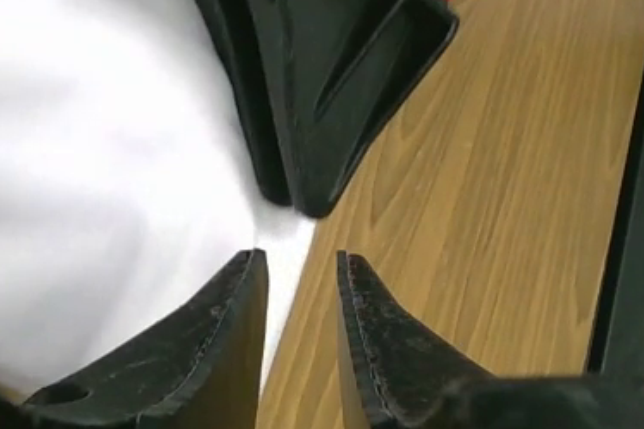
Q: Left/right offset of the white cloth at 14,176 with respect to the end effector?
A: I'd say 8.2 cm left.
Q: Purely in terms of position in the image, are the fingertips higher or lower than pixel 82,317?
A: The fingertips are higher in the image.
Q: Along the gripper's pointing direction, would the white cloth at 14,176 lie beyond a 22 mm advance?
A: yep
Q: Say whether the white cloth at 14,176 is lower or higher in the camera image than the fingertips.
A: The white cloth at 14,176 is higher in the camera image.
